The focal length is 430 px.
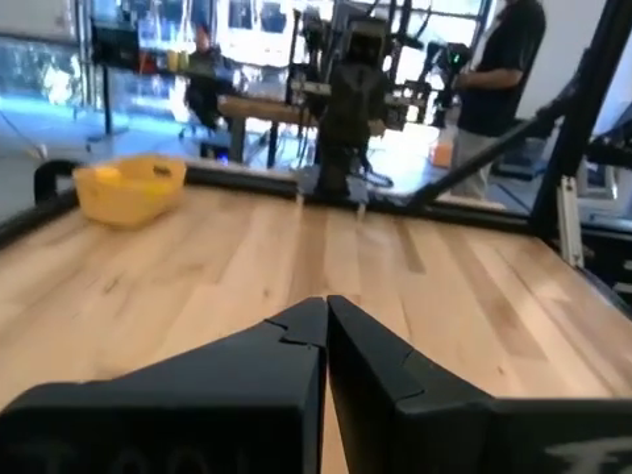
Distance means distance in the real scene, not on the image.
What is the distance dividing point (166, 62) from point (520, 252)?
423.7cm

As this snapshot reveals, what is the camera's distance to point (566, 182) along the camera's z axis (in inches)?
28.28

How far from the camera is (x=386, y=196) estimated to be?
77.4cm

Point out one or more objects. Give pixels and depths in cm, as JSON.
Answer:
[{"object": "person", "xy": [512, 53], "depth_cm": 221.9}]

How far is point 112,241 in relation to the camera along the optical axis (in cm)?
50.3

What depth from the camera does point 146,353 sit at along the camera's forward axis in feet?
1.098

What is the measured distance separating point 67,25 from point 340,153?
4695 millimetres

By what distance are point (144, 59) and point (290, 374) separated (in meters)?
4.694

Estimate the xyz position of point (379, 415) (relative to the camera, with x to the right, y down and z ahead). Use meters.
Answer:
(0.009, 0.026, 0.063)

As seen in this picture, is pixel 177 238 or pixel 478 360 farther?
pixel 177 238

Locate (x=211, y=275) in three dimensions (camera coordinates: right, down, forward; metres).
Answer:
(-0.117, 0.043, 0.467)

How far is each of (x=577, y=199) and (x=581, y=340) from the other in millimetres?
334

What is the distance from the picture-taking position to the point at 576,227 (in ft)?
2.281

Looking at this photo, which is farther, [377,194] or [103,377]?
[377,194]

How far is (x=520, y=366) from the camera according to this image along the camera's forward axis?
404 mm

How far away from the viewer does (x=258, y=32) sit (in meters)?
4.189

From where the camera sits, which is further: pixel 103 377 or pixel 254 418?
pixel 103 377

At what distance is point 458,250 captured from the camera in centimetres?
64.8
